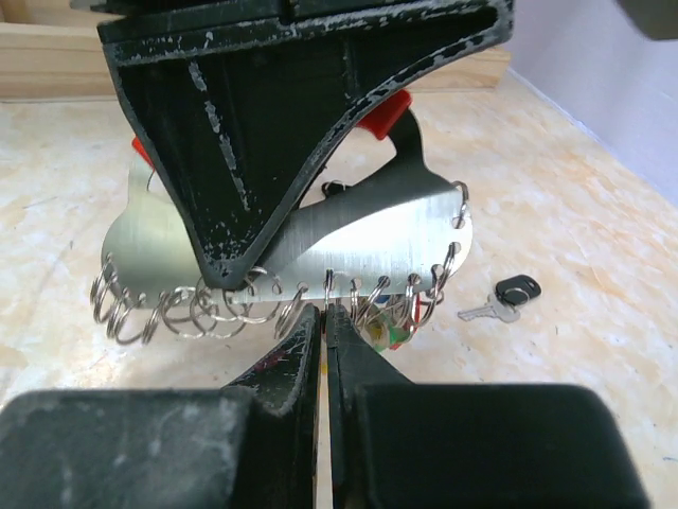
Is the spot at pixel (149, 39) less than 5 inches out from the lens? yes
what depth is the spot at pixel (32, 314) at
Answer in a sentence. The spot at pixel (32, 314) lies at roughly 8.4 inches from the camera.
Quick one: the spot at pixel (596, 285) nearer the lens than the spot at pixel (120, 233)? no
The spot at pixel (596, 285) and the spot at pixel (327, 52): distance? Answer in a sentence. The straight-line distance between the spot at pixel (596, 285) and the spot at pixel (327, 52) is 14.0 inches.
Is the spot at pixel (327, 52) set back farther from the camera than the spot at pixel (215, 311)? no
